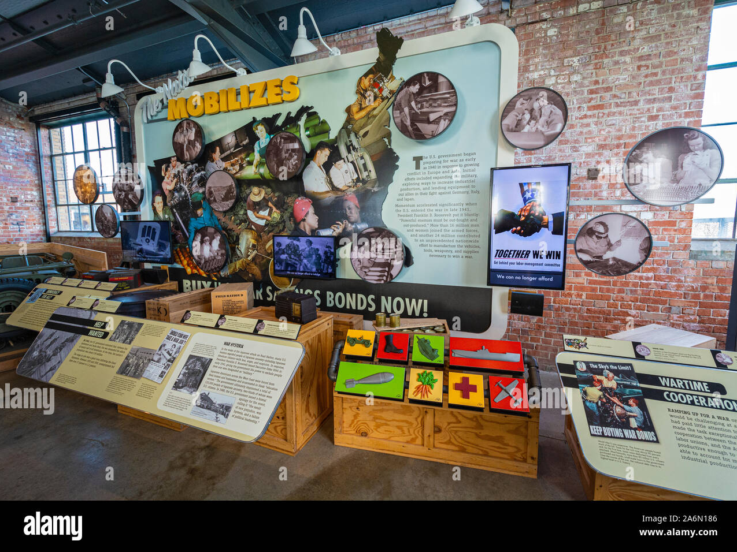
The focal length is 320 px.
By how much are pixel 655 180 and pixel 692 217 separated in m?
0.58

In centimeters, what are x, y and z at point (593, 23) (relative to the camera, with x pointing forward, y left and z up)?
(324, -226, 253)

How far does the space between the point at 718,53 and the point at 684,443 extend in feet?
13.3

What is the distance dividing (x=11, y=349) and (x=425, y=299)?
4887 mm

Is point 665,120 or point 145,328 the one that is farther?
point 665,120

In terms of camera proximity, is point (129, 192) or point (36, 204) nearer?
point (129, 192)

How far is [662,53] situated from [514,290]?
2646 mm

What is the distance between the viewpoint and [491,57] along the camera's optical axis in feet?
8.95

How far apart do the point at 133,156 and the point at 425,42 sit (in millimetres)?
5687

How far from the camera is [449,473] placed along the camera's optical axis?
202cm

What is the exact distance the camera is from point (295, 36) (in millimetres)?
4468

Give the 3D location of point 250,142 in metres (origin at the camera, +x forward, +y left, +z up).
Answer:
(3.76, 1.36, 1.55)

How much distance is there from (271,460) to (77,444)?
1460 millimetres

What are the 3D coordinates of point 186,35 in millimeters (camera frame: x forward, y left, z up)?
(4537, 2524, 3353)

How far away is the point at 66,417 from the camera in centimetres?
272

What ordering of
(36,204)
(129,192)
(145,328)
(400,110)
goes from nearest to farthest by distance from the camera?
(145,328) → (400,110) → (129,192) → (36,204)

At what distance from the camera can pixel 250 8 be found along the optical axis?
3701 millimetres

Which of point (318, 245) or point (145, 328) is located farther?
point (318, 245)

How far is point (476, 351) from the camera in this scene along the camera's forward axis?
2153mm

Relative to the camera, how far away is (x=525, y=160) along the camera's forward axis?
3.60 metres

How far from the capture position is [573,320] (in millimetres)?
3535

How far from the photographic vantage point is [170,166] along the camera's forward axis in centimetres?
427

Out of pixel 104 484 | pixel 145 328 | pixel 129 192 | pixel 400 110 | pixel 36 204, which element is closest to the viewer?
pixel 104 484
